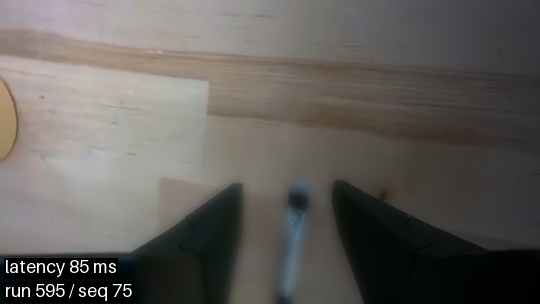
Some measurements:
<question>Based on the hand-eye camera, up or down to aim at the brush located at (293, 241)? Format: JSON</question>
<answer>{"estimate": "down"}</answer>
